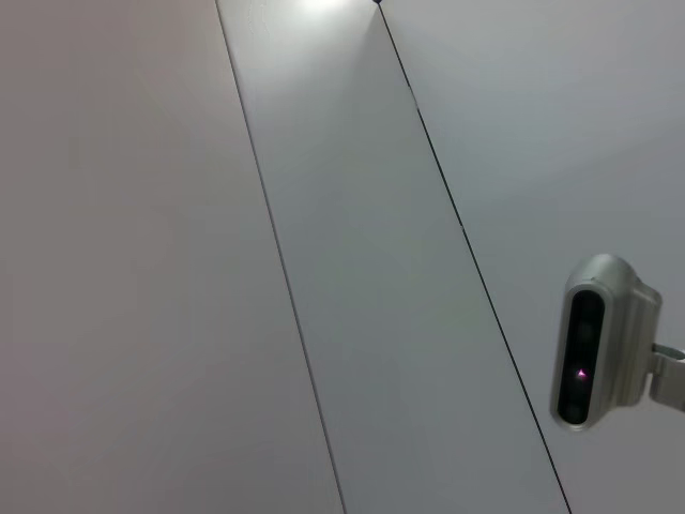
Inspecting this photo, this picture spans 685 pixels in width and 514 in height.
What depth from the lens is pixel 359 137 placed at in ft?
2.814

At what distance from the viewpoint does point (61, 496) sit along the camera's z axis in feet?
1.271

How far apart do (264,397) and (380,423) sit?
0.144 meters

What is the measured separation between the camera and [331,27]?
942mm

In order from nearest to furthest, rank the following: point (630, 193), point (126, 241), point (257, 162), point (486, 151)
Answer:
point (126, 241)
point (257, 162)
point (630, 193)
point (486, 151)

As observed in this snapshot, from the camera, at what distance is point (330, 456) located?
1.837ft

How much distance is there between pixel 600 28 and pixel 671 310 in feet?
1.210

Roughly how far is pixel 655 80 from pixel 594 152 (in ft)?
0.348

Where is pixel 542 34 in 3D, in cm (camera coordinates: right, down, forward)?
(28.4, -31.0, 90.5)

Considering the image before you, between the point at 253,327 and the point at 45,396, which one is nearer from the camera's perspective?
the point at 45,396

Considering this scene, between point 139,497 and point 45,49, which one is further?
point 45,49

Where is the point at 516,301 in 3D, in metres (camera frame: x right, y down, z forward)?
(0.247, 0.057, 0.891)

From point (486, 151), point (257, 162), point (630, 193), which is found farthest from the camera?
point (486, 151)

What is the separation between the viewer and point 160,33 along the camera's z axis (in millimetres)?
648

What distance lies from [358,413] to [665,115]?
51.6 cm

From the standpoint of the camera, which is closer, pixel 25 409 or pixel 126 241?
pixel 25 409

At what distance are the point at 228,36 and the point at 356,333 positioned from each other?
0.361 metres

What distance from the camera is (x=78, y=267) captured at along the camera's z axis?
464 mm

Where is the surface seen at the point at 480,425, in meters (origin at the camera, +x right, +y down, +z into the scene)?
(0.166, 0.191, 0.755)

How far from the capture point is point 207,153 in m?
0.621

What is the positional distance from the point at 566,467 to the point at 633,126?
1.411 feet

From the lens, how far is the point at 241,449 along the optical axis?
49.6 centimetres

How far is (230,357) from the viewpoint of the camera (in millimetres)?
529
